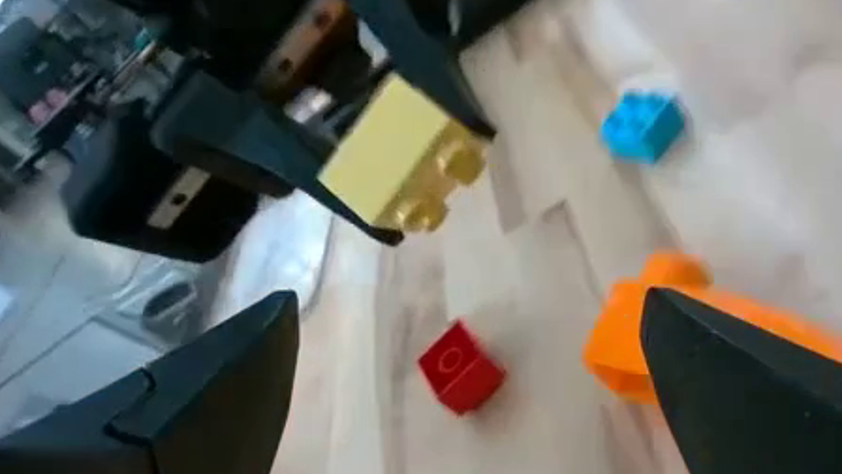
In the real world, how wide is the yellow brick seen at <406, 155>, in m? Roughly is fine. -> 0.03 m.
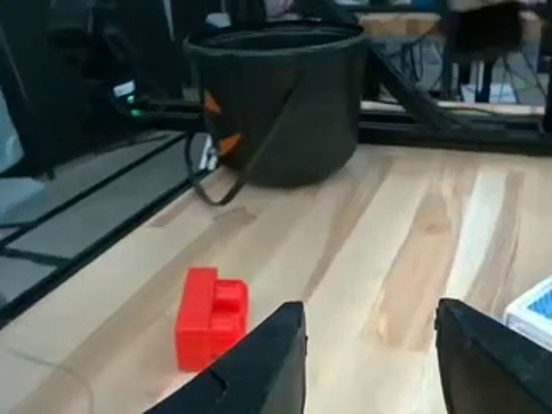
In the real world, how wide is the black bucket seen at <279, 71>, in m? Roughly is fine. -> 0.15 m.
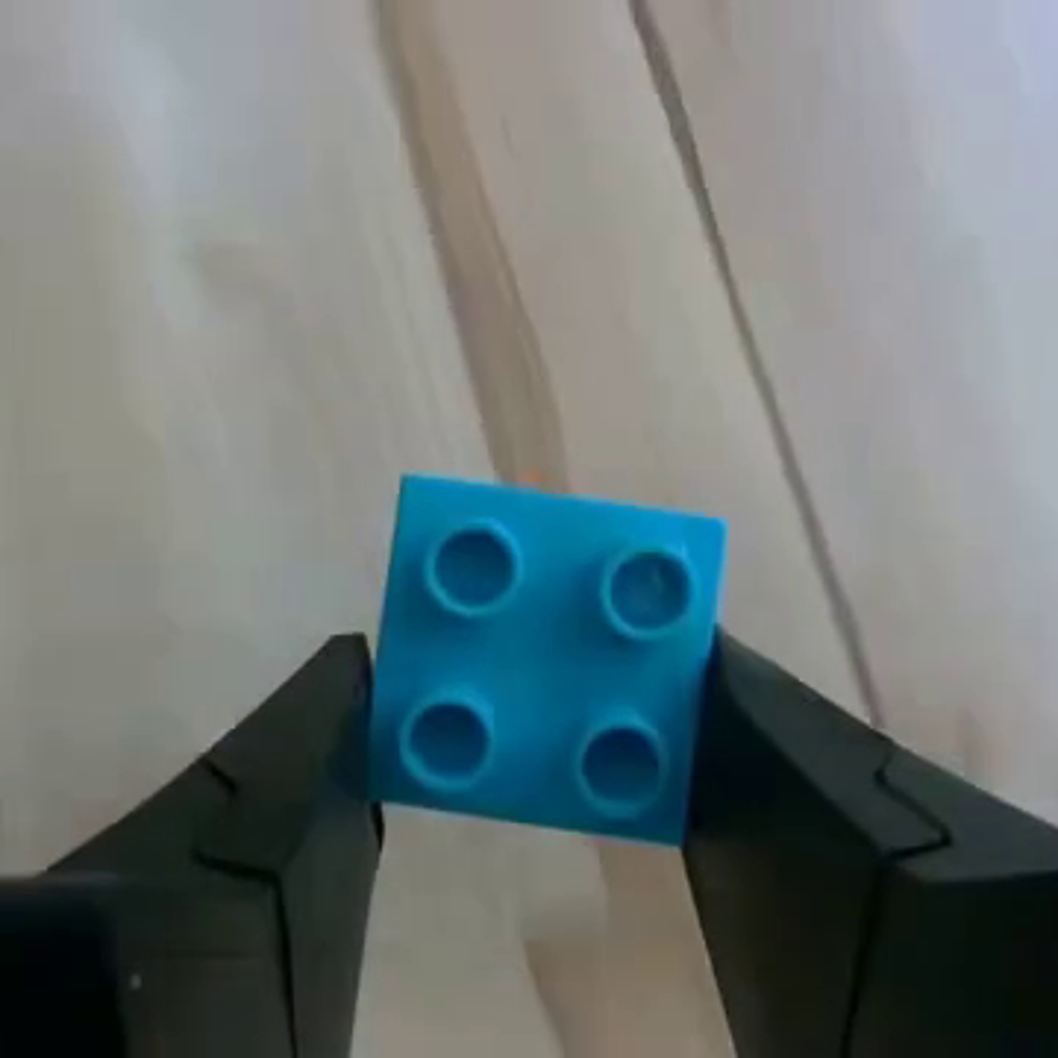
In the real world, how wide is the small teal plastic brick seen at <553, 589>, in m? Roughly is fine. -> 0.03 m.
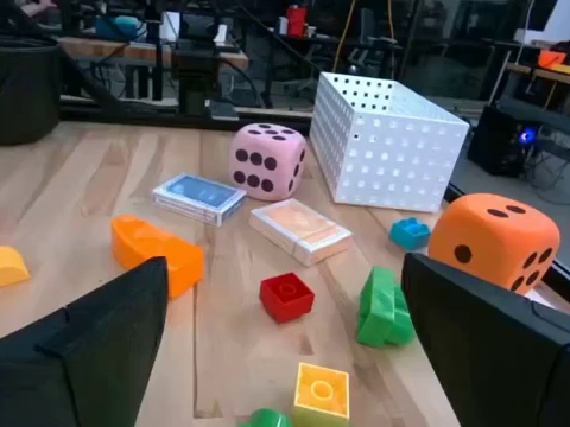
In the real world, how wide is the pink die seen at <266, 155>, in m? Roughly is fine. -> 0.09 m.
